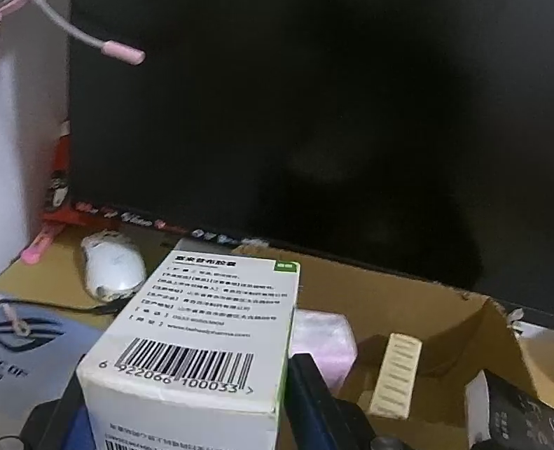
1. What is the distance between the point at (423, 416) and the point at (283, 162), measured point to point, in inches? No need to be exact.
Around 10in.
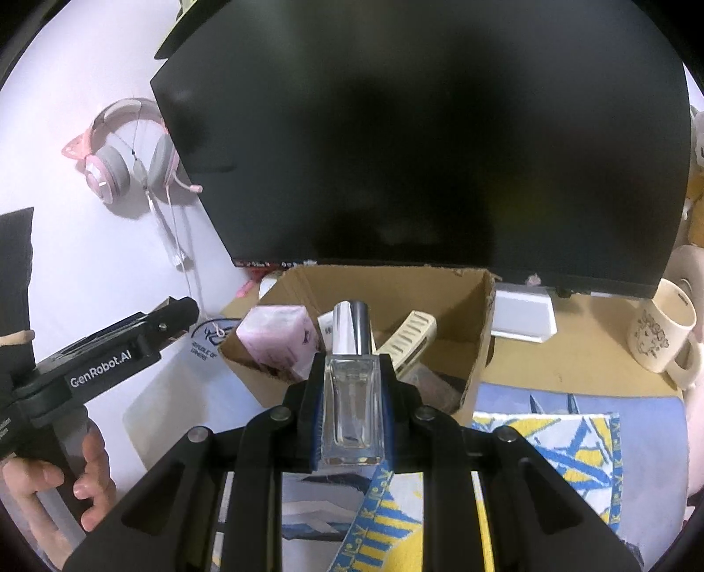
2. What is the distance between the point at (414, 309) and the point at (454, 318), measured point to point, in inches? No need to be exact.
Around 2in.
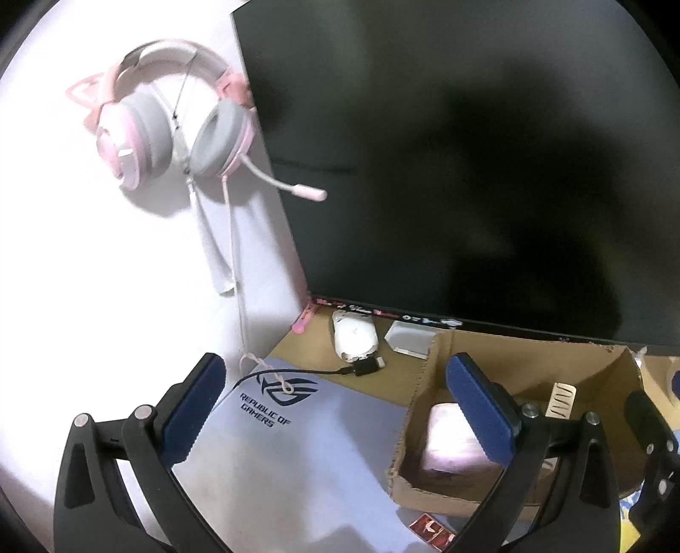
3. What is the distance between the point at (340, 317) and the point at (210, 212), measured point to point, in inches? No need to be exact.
Around 9in.
